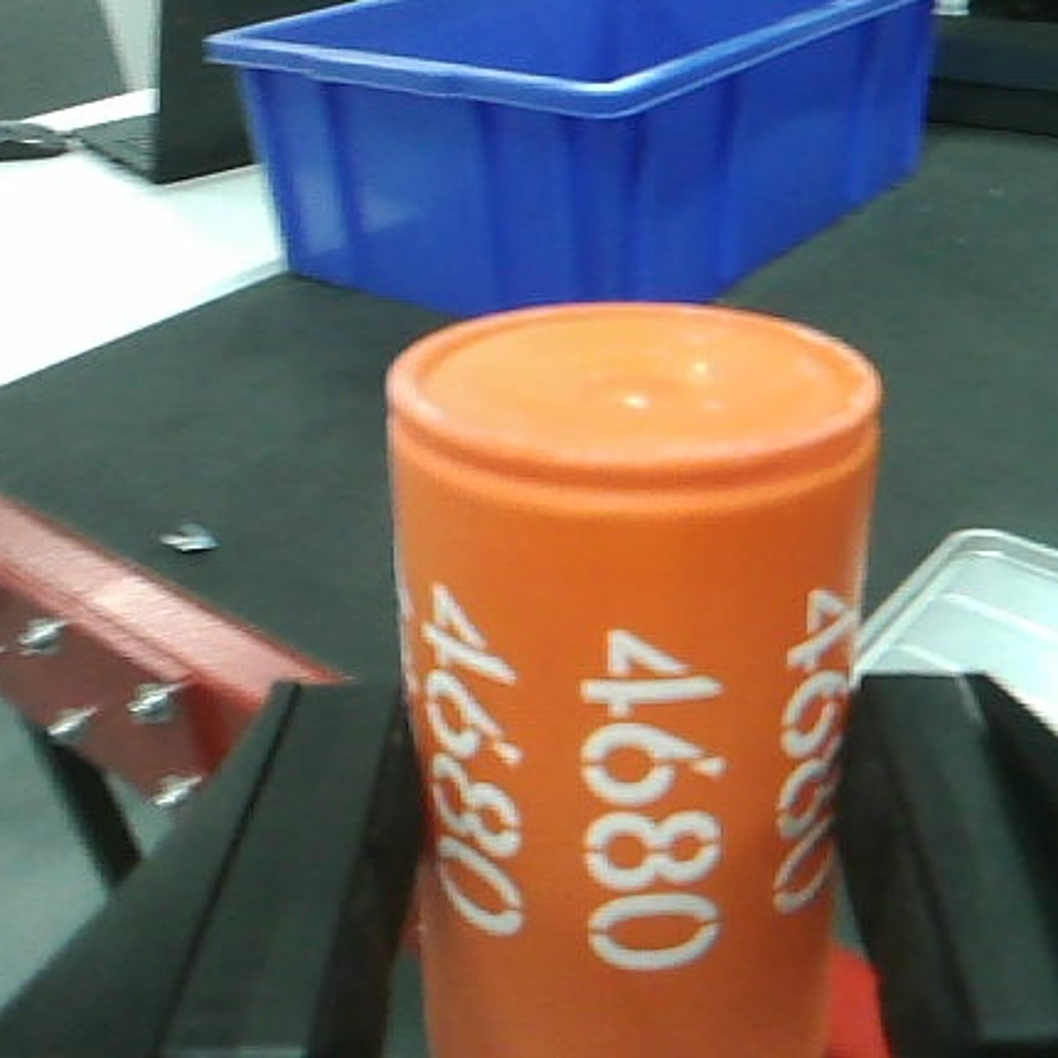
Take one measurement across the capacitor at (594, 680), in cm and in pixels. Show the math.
True size ≈ 3.9 cm
Endpoints: (404, 680), (850, 680)
Size in pixels = 850 - 404 = 446 px
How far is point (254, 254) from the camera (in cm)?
98.4
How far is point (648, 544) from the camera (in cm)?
8.9
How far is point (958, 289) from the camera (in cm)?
83.2
